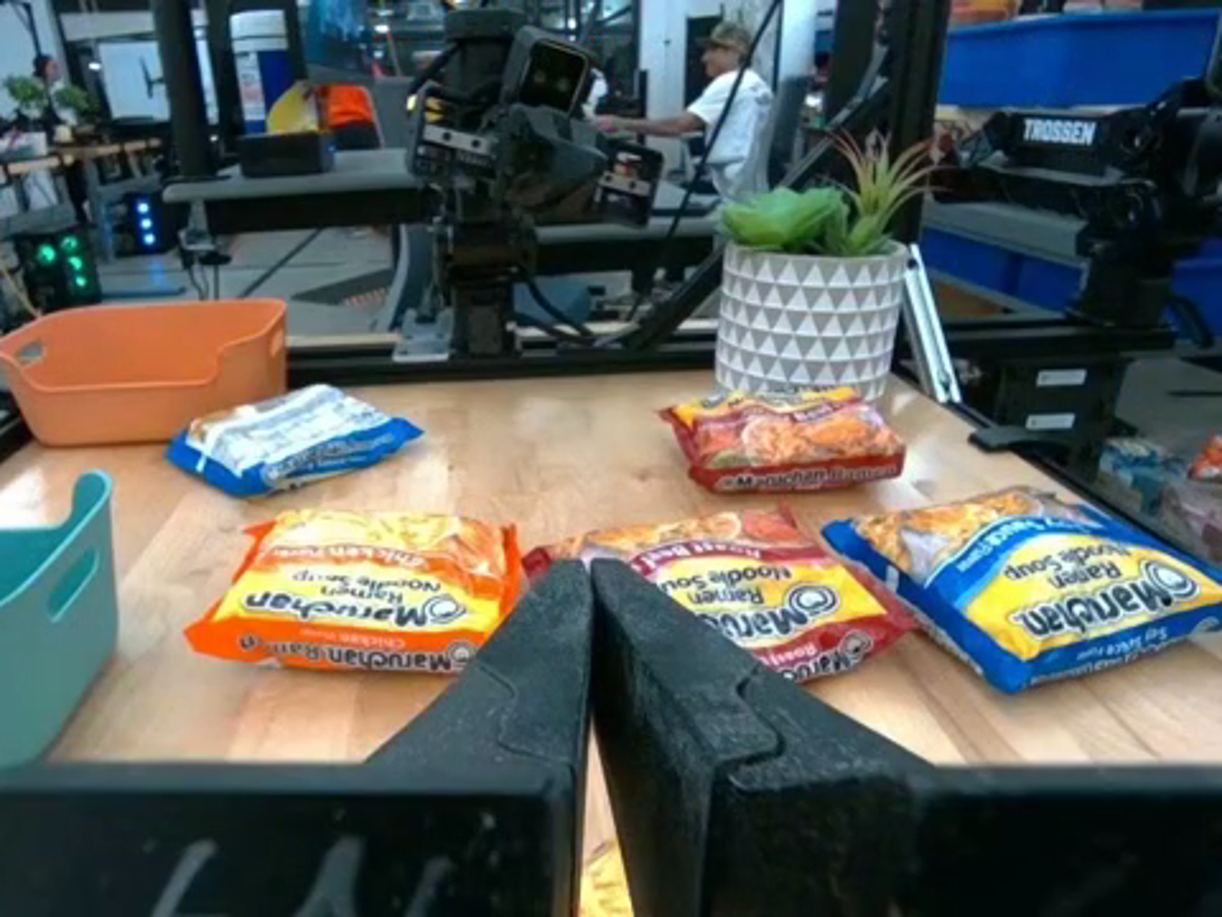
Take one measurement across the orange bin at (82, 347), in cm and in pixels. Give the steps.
Physical size ≈ 19.4 cm
Opposite edges: (10, 379), (284, 366)
Apparent size = √((284 - 10)² + (379 - 366)²) = 274 px
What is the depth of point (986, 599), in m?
0.342
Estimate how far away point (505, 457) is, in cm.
58.4
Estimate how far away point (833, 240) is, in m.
0.597
